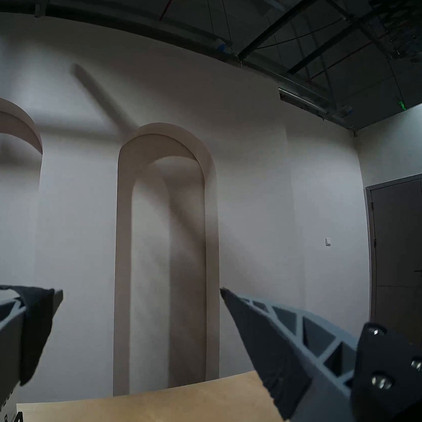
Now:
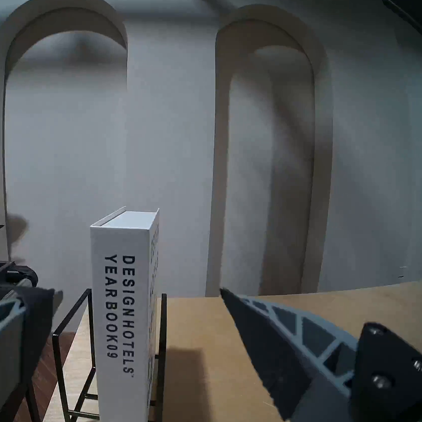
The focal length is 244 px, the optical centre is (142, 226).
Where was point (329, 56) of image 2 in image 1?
[216, 165]
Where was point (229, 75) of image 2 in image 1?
[131, 182]
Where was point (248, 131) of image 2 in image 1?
[148, 229]
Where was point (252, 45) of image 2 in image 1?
[152, 156]
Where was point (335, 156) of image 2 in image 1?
[222, 248]
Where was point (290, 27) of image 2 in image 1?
[185, 140]
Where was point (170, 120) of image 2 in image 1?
[77, 222]
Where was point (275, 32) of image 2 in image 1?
[173, 145]
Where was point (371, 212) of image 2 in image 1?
[260, 292]
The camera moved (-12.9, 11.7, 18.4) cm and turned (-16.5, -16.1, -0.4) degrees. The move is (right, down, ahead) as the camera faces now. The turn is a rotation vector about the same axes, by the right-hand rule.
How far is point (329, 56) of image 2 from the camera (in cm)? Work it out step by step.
Match in image 1: (216, 165)
Lens distortion: too large to triangulate
Estimated depth: about 127.0 cm
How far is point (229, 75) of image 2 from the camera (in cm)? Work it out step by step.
Match in image 1: (131, 182)
Lens distortion: too large to triangulate
Estimated depth: about 146.2 cm
